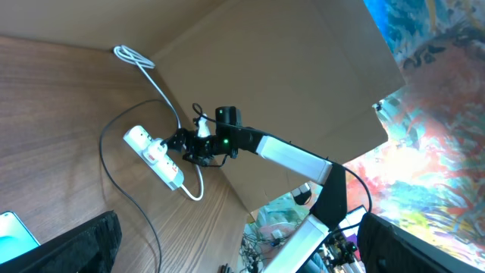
1. How far is it, along the gripper's heading, from the fingertips to the phone at pixel (19, 242)? (in inches) Roughly is fine. Don't use digits.
six inches
2. Is it an upward or downward move in the gripper's image to point at the phone at pixel (19, 242)?
down
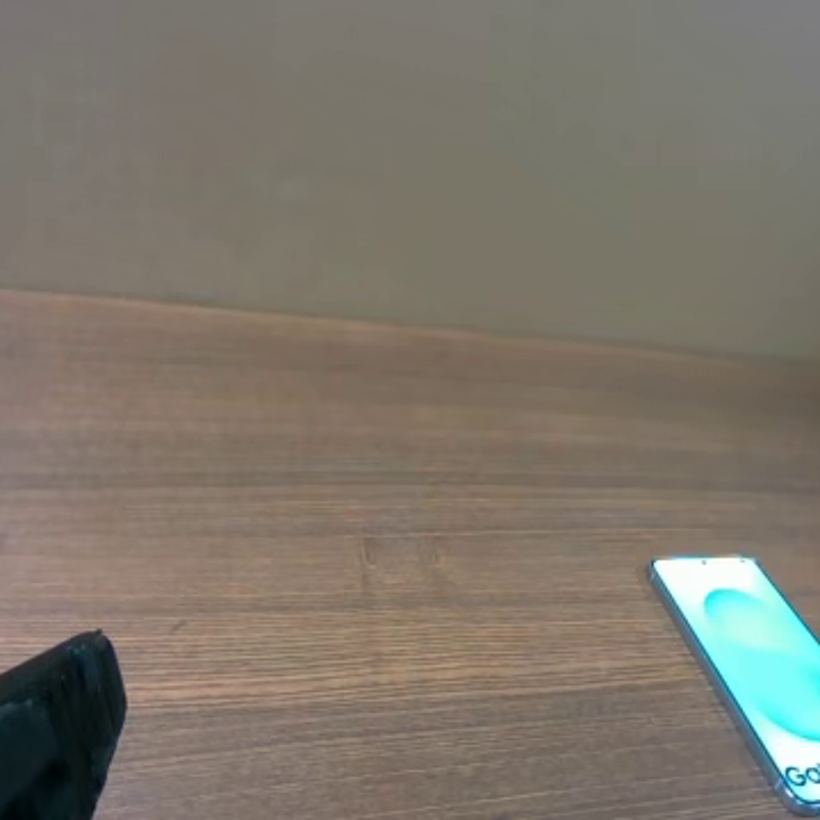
3. How far is it, along the gripper's heading, from the fingertips to the phone at pixel (766, 659)? (in inches) Roughly is fine. Don't use digits.
eight inches
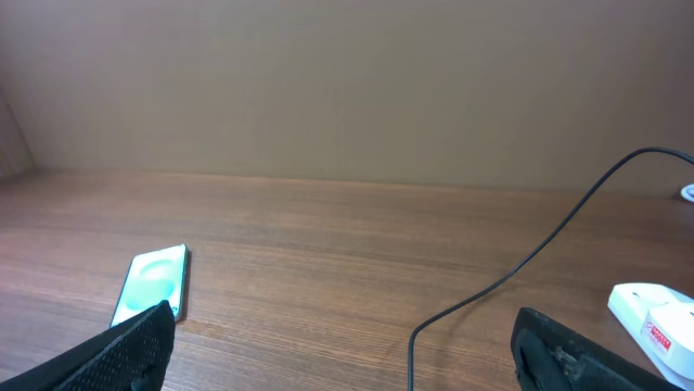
4. How far is it, along the gripper's heading, from the fingertips to the phone at pixel (155, 278)? (in inches) Roughly is fine. Don't use digits.
ten inches
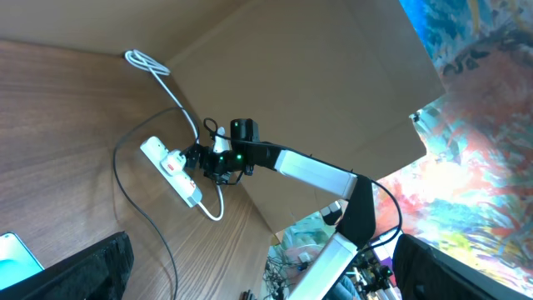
5. How far is it, along the gripper's heading, from the fingertips to the phone at pixel (21, 266)? (in inches) Roughly is fine. Don't use digits.
six inches
